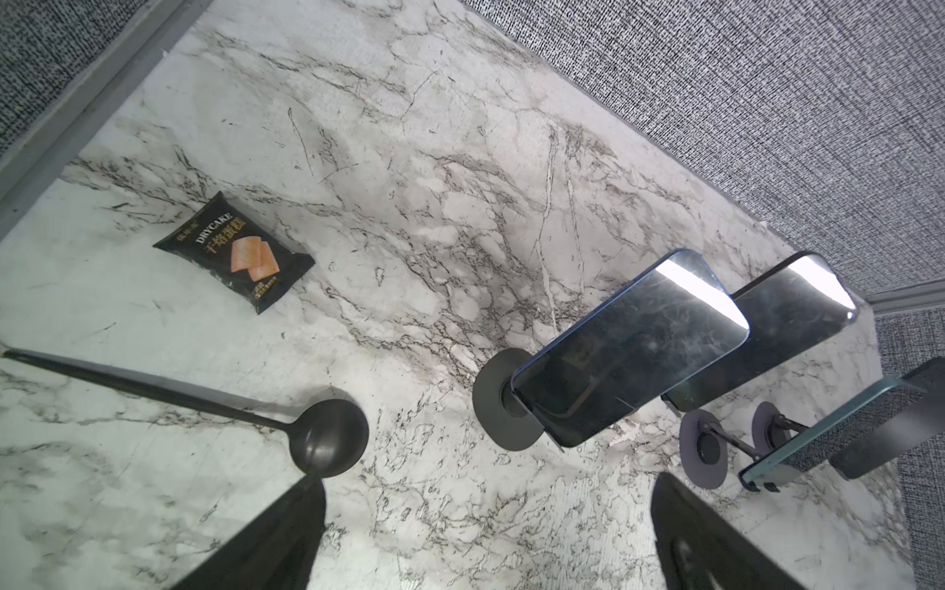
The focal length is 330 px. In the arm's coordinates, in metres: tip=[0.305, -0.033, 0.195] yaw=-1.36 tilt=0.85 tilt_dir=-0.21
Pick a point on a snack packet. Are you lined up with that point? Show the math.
Snack packet: pixel (218, 240)
Spot straight below the gripper: (382, 435)
Gap right in the picture ≈ -0.120 m
Gap up in the picture ≈ 0.120 m
Picture right, in the arm's axes = (cos(yaw), sin(yaw)) = (cos(-1.36), sin(-1.36)) = (0.209, -0.978)
Picture up, in the arm's axes = (-sin(yaw), cos(yaw)) = (0.978, 0.209)
Move = gap right · picture right + gap up · picture up = -0.120 · (0.209, -0.978) + 0.120 · (0.978, 0.209) = (0.092, 0.142) m
Target = tip + move = (0.305, -0.033) + (0.092, 0.142) = (0.397, 0.109) m
Distance to move = √(0.092² + 0.142²) = 0.169 m
Lined up (within 0.02 m)? 0.169 ≥ 0.02, so no
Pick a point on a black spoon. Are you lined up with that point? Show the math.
Black spoon: pixel (326, 433)
Spot straight below the gripper: (382, 435)
Gap right in the picture ≈ -0.040 m
Gap up in the picture ≈ 0.003 m
Picture right, in the arm's axes = (cos(yaw), sin(yaw)) = (cos(-1.36), sin(-1.36)) = (0.209, -0.978)
Picture up, in the arm's axes = (-sin(yaw), cos(yaw)) = (0.978, 0.209)
Move = gap right · picture right + gap up · picture up = -0.040 · (0.209, -0.978) + 0.003 · (0.978, 0.209) = (-0.005, 0.040) m
Target = tip + move = (0.305, -0.033) + (-0.005, 0.040) = (0.300, 0.007) m
Distance to move = √((-0.005)² + 0.040²) = 0.040 m
Lined up (within 0.02 m)? 0.040 ≥ 0.02, so no
